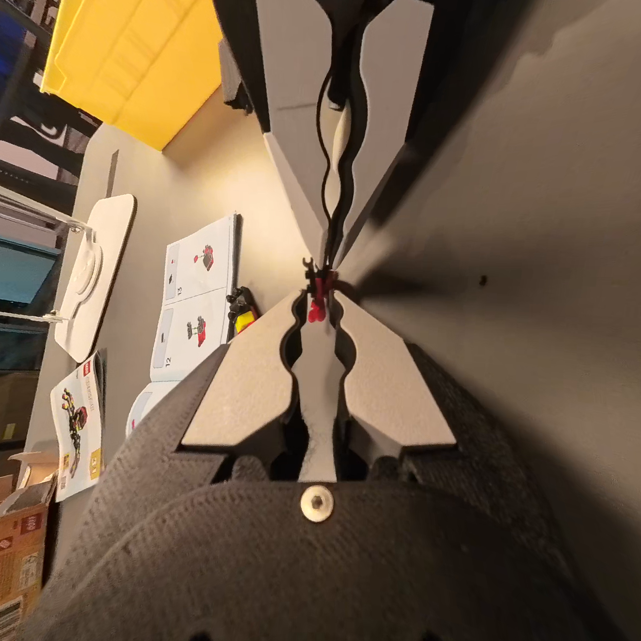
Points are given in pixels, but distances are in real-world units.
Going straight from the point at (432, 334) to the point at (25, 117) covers 108.7 inches.
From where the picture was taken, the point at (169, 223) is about 11.2 inches away.
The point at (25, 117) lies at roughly 66.1 inches from the camera.
